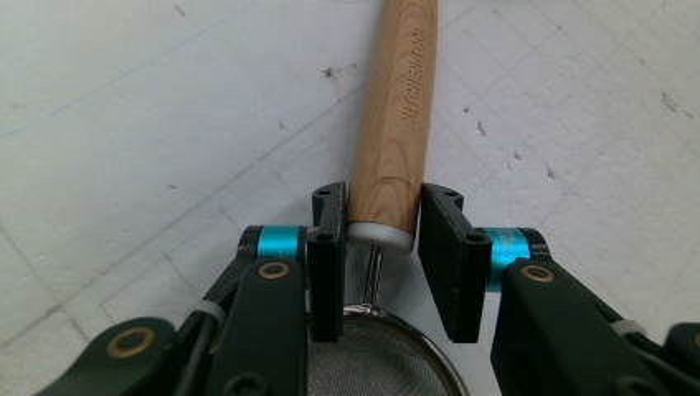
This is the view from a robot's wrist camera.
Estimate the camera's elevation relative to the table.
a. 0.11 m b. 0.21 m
a.
